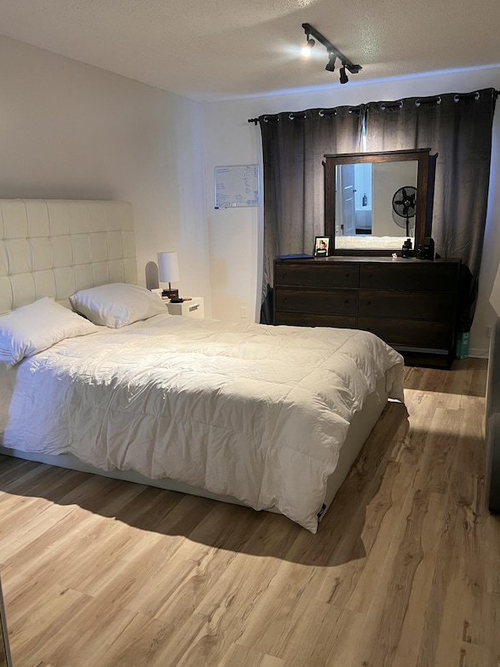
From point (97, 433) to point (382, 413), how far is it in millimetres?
1956

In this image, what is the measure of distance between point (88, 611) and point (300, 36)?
3.39m

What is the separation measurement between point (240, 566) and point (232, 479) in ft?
1.35

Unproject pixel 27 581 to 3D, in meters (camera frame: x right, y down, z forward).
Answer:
(-0.88, 0.97, 2.09)

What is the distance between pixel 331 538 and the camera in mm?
2332

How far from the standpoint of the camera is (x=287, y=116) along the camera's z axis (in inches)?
202

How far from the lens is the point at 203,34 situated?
337 centimetres

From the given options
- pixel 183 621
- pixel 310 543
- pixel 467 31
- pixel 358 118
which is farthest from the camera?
pixel 358 118

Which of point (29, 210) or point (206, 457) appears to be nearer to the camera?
point (206, 457)

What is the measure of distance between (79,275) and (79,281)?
43mm

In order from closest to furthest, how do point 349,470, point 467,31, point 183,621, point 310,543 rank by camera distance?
point 183,621, point 310,543, point 349,470, point 467,31

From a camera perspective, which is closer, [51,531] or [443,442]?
[51,531]

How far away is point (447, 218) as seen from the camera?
4.76 meters

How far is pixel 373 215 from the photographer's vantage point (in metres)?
4.95

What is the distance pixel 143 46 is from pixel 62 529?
3.06 metres

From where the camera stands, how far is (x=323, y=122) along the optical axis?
5.04 m

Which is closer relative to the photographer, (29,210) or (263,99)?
(29,210)

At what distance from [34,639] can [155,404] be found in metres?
1.09

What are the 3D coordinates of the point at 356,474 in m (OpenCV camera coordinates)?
(0.57, 0.76, 2.89)

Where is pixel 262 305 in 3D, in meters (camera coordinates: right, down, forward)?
(0.13, -0.29, 5.58)

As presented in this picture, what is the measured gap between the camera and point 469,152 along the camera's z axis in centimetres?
457

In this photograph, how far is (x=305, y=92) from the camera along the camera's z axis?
201 inches

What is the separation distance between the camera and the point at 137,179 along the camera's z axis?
4.62 metres
